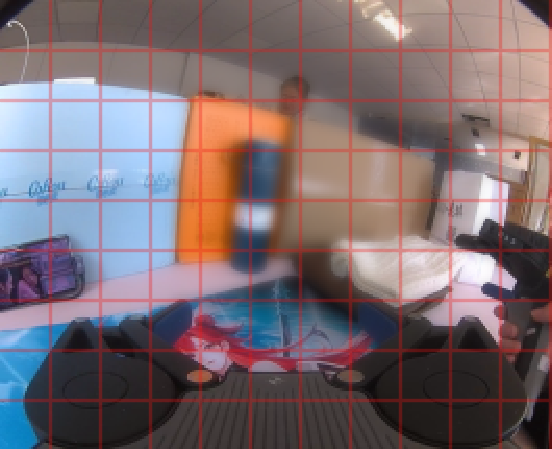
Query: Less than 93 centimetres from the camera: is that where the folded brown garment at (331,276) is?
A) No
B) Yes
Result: B) Yes
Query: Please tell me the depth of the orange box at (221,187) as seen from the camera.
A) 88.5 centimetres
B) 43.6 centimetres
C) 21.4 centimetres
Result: B) 43.6 centimetres
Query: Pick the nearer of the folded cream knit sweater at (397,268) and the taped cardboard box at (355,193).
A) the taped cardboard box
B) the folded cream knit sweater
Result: B) the folded cream knit sweater
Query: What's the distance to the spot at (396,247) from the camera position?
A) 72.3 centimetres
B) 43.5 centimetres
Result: B) 43.5 centimetres
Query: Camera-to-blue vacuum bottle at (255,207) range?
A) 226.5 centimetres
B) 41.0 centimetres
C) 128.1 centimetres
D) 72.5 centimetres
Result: B) 41.0 centimetres
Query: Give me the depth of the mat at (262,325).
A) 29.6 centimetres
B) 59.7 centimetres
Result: A) 29.6 centimetres
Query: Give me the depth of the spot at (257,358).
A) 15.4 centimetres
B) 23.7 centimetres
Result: B) 23.7 centimetres
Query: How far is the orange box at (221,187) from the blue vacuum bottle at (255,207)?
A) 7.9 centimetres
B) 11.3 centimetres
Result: A) 7.9 centimetres
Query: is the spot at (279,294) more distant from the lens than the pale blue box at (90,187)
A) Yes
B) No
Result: A) Yes
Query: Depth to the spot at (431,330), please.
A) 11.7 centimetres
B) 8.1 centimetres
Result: B) 8.1 centimetres
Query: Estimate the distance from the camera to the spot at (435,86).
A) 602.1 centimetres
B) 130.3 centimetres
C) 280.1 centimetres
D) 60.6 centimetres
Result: C) 280.1 centimetres
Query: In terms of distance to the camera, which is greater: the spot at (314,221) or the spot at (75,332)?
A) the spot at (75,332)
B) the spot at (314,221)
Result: B) the spot at (314,221)
